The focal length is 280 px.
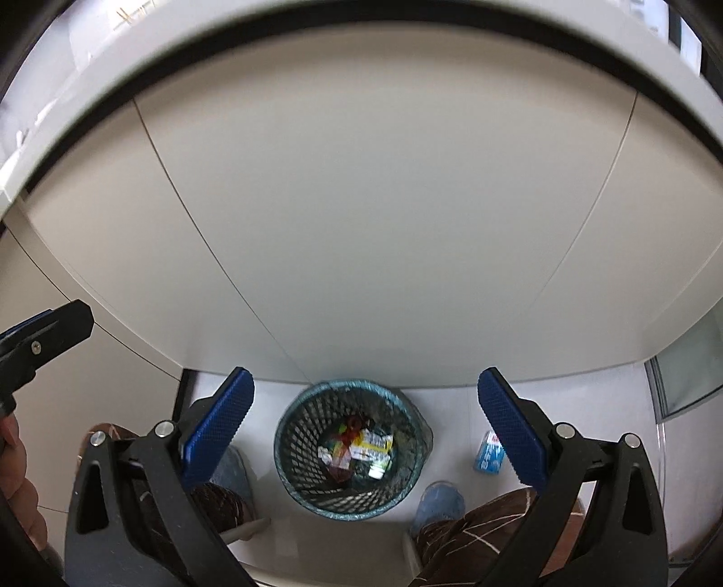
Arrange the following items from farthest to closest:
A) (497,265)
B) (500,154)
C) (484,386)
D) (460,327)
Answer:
1. (460,327)
2. (497,265)
3. (500,154)
4. (484,386)

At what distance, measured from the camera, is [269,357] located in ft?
1.750

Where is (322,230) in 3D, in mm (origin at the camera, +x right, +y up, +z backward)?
(-41, 56, -239)

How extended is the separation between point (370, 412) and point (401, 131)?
0.581 m

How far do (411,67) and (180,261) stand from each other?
1.032 feet

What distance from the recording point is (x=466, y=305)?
328 mm

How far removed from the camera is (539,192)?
7.13 inches

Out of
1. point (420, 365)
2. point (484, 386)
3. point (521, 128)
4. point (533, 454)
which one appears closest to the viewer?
point (533, 454)

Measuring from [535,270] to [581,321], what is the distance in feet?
0.650

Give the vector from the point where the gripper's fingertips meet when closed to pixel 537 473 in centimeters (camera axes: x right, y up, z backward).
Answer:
(4.6, -1.4, 7.4)

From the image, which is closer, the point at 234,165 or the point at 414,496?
the point at 234,165

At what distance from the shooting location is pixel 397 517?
1.807 ft

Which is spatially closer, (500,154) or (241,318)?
(500,154)

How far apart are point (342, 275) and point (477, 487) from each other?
682 mm

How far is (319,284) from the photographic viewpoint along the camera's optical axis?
308mm

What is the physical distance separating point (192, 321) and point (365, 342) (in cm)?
30.7

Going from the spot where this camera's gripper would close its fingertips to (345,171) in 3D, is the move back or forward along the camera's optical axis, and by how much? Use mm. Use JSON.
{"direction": "forward", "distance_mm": 58}

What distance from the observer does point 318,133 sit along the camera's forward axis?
0.528ft

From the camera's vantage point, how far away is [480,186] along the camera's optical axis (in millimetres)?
187

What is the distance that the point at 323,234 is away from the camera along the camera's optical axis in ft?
0.794

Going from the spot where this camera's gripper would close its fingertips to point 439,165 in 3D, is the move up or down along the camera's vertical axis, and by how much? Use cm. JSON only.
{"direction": "up", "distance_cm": 12.7}

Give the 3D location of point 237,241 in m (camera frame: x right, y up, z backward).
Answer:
(-0.130, 0.053, -0.253)

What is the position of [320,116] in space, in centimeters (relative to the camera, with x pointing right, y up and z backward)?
(-3.1, 11.4, -15.0)

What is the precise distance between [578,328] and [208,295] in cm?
58.3

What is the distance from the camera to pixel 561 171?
16.0 centimetres

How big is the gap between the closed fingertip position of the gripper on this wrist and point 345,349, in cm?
33.7
